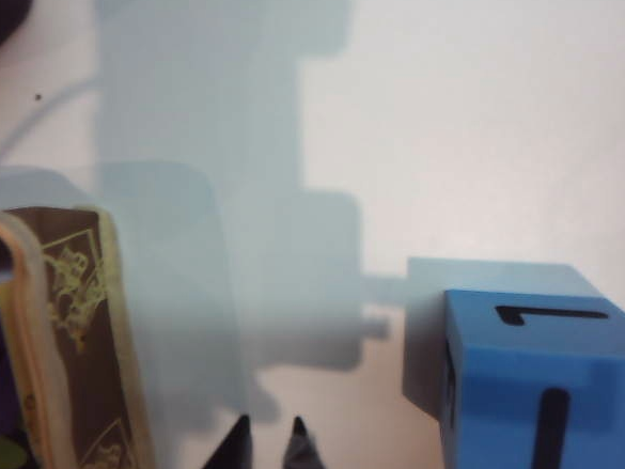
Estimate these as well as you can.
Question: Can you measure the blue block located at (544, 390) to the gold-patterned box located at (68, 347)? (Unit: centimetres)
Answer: 14.2 centimetres.

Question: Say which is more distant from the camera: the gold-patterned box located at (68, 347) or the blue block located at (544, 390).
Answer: The gold-patterned box.

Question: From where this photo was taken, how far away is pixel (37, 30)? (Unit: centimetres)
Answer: 17.9 centimetres.

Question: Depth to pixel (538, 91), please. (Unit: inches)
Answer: 5.9 inches.

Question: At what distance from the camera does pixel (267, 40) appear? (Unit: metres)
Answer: 0.164 metres.

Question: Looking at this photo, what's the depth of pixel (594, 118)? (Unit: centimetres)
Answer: 14.9 centimetres.

